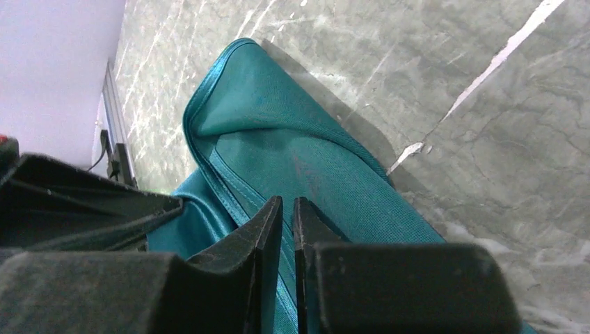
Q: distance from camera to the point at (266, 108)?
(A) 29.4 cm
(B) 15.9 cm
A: (B)
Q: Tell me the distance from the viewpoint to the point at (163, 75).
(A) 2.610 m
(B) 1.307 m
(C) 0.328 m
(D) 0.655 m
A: (C)
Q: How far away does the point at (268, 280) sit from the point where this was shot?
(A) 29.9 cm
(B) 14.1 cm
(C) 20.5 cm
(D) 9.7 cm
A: (D)
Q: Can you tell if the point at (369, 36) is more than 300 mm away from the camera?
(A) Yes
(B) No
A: (B)
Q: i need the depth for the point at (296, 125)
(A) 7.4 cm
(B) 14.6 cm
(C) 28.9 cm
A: (B)
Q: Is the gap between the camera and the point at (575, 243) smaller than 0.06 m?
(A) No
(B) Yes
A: (A)
